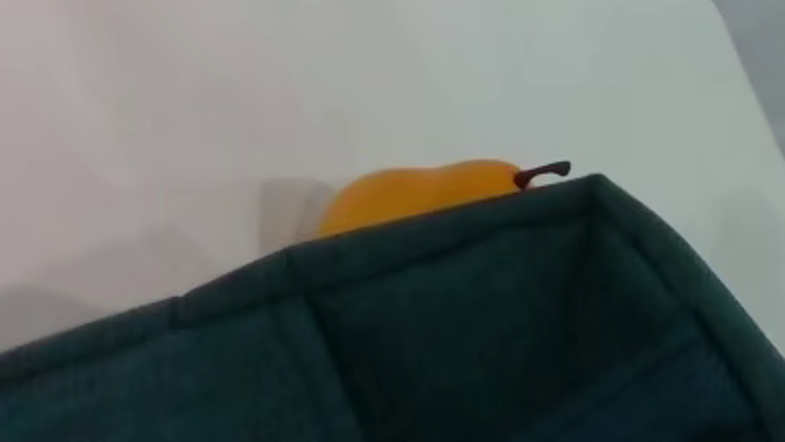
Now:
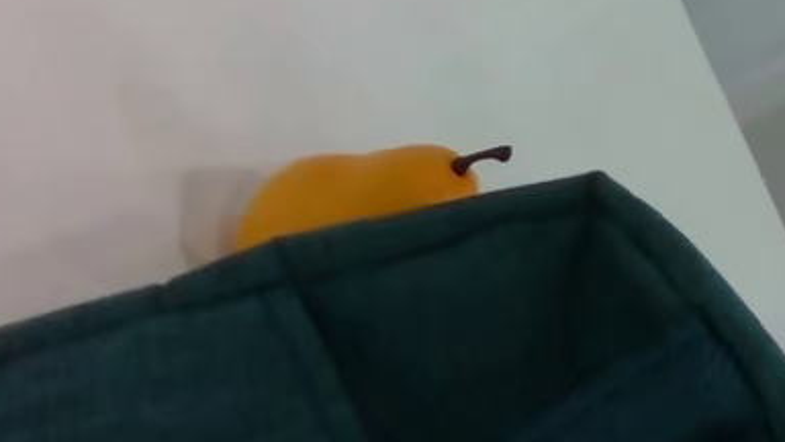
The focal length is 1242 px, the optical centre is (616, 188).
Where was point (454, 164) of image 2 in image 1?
[516, 178]
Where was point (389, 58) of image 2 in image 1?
[451, 85]
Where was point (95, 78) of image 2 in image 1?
[183, 94]
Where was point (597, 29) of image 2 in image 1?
[649, 65]
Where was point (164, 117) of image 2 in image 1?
[245, 132]
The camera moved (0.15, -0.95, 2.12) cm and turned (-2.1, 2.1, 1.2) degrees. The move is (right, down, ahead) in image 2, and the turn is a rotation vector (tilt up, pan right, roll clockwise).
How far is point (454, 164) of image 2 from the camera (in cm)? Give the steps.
In image 1: (516, 178)
Lens distortion: small
With the camera's turn undone = (516, 178) rotated by (2.1, -2.1, -1.2) degrees = (469, 135)
Parallax in y = 135 − 164 = -29 px
Pixels from centre = 135 − 188 = -53 px
Depth = (focal length × move down − pixels from centre × move ahead) ÷ parallax = (1242 × (-0.95) − (-53) × 2.12) ÷ (-29) = (-1179.9 − (-112.36)) ÷ (-29) = -1067.54 ÷ (-29) = 36.8 cm
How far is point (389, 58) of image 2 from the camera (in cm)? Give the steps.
In image 1: (451, 85)
Lens distortion: small
With the camera's turn undone = (451, 85) rotated by (2.1, -2.1, -1.2) degrees = (401, 42)
Parallax in y = 42 − 58 = -16 px
Pixels from centre = 42 − 188 = -146 px
Depth = (focal length × move down − pixels from centre × move ahead) ÷ parallax = (1242 × (-0.95) − (-146) × 2.12) ÷ (-16) = (-1179.9 − (-309.52)) ÷ (-16) = -870.38 ÷ (-16) = 54.4 cm
